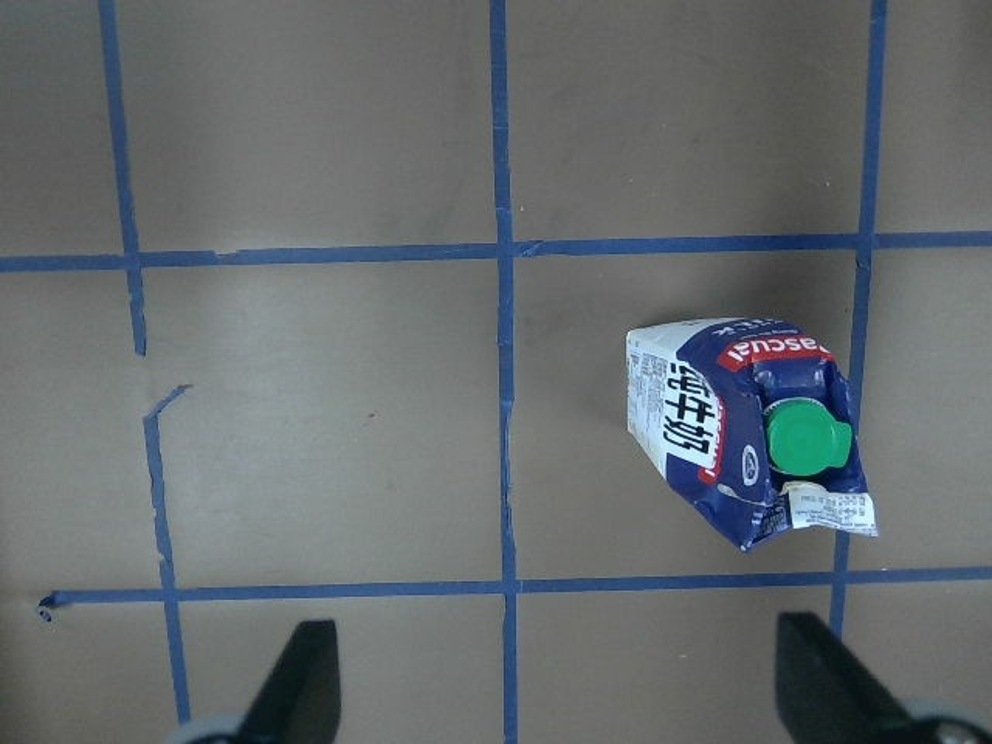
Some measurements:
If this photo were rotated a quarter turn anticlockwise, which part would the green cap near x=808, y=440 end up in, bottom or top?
top

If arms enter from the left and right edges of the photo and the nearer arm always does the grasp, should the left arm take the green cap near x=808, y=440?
no

